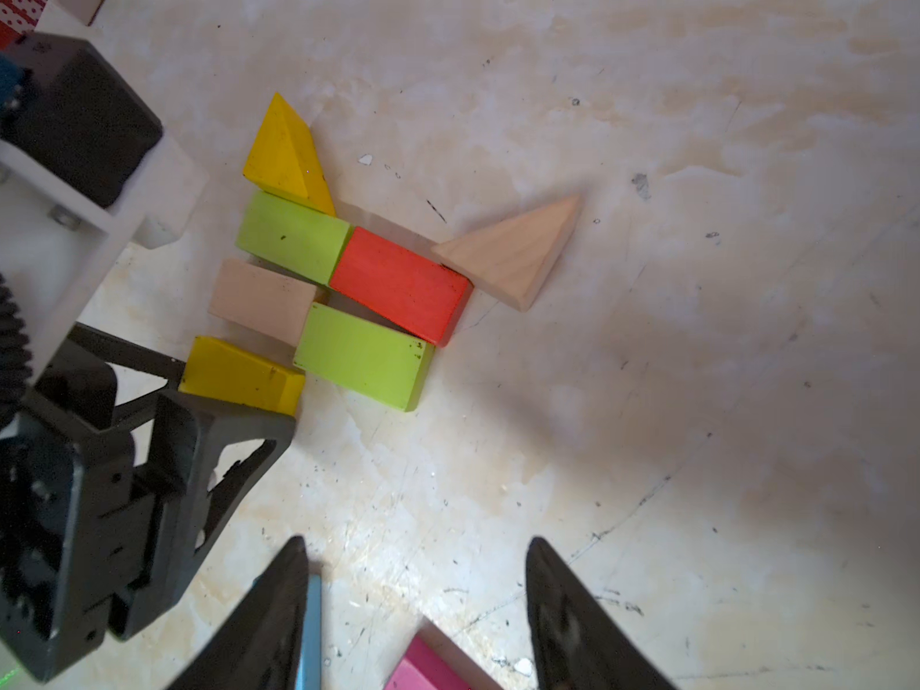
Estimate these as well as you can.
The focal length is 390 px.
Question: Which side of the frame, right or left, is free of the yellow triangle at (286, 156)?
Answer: right

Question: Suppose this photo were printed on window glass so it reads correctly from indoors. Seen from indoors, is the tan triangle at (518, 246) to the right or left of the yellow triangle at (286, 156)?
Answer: right

